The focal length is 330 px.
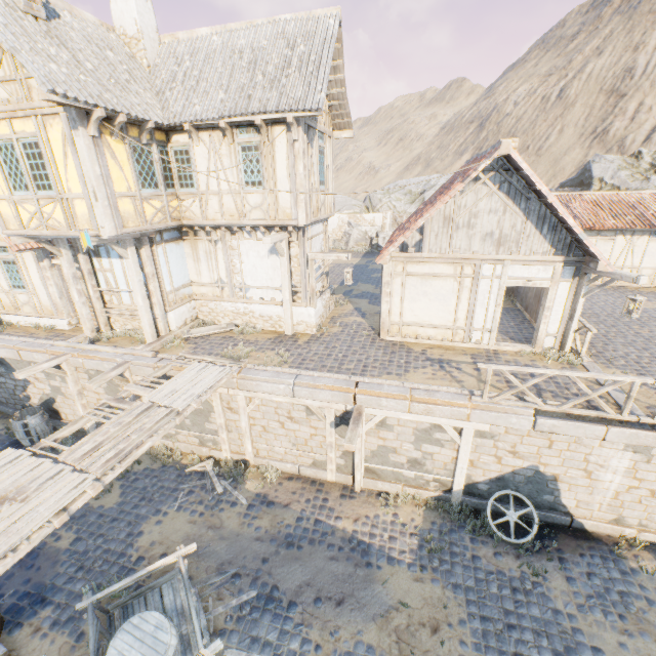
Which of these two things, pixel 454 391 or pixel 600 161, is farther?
pixel 600 161

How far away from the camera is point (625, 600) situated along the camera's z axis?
23.4 feet

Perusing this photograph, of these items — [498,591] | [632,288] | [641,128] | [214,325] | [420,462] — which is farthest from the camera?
[641,128]

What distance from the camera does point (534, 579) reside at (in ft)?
24.7

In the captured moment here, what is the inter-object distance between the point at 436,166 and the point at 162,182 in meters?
66.9

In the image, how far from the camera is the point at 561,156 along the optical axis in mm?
44562

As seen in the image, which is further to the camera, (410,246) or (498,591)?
(410,246)

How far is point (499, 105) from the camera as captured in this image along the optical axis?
6162cm

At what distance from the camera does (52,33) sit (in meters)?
8.22

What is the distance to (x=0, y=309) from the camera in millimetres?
14133

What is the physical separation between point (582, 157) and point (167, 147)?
169 ft

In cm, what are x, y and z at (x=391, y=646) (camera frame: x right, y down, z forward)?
(125, 630, 649)

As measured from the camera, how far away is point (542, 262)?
9633mm

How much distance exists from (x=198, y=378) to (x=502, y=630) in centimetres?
893

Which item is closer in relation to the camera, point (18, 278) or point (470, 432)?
point (470, 432)

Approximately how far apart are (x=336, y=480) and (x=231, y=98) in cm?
1189

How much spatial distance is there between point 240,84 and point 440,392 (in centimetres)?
1071

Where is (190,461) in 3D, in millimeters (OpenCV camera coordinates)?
(-4620, 4483, 10992)

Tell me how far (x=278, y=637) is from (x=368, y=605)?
1.96 metres

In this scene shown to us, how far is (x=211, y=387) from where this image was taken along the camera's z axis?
892 centimetres

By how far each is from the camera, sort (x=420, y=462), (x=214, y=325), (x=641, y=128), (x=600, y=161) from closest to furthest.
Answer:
(x=420, y=462)
(x=214, y=325)
(x=600, y=161)
(x=641, y=128)

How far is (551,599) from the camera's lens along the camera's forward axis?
23.5 ft

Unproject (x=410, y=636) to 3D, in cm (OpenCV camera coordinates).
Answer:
(167, 622, 663)
